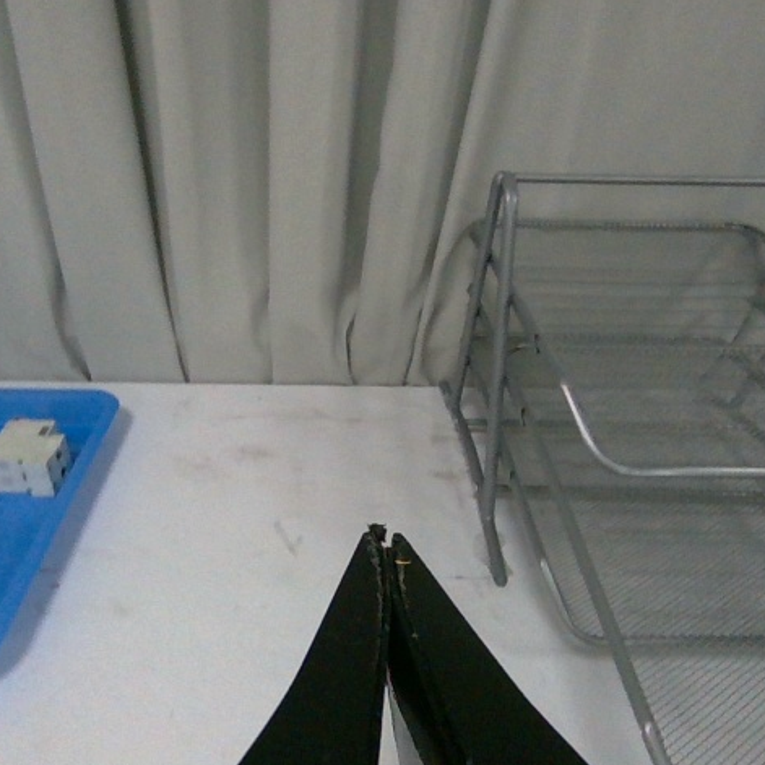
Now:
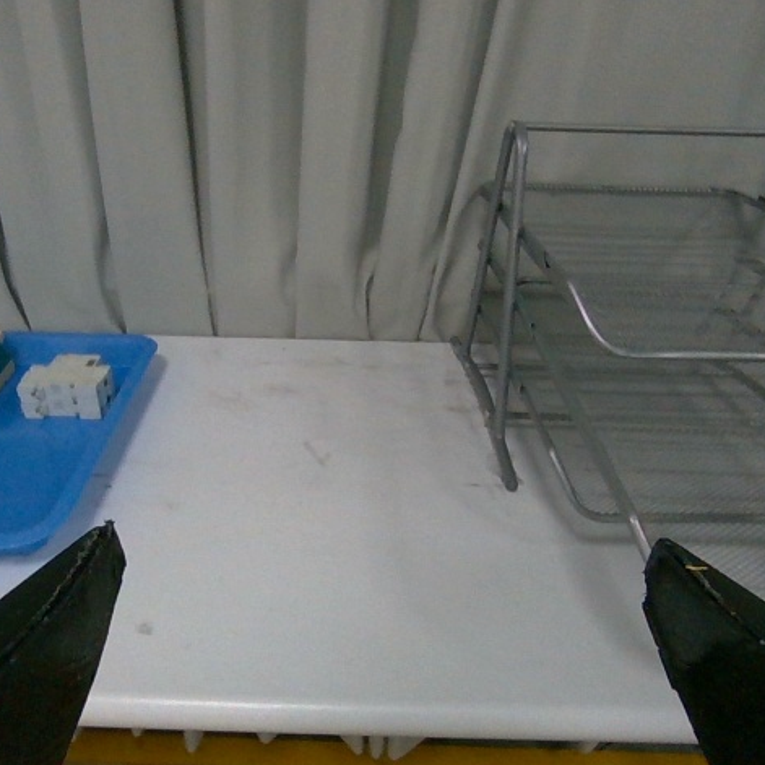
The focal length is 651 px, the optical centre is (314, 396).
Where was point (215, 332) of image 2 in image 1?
[186, 378]
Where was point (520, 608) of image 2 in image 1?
hidden
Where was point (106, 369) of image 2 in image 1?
[59, 439]
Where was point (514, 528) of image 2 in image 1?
[501, 637]
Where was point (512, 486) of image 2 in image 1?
[501, 580]
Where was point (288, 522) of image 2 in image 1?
[251, 631]
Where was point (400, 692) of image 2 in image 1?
out of view
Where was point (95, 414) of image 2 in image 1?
[47, 491]
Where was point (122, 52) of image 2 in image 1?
[63, 91]
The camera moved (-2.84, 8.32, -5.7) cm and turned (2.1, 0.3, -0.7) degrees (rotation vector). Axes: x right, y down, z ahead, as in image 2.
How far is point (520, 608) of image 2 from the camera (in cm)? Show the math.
Match in image 1: hidden, so can't triangulate
Depth ≈ 43.1 cm
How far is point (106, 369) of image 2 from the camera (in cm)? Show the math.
Match in image 1: (59, 439)
Lens distortion: small
Corrected for the turn = (59, 439) rotated by (-2.1, -0.3, 0.7) degrees = (54, 460)
Shift in y = 460 - 369 = 91 px
Pixels from centre = 460 - 396 = 64 px
Depth = (focal length * move down - pixels from centre * move ahead) / shift = (651 * 8.32 - 64 * (-5.7)) / 91 = (5416.32 - (-364.8)) / 91 = 5781.12 / 91 = 63.5 cm
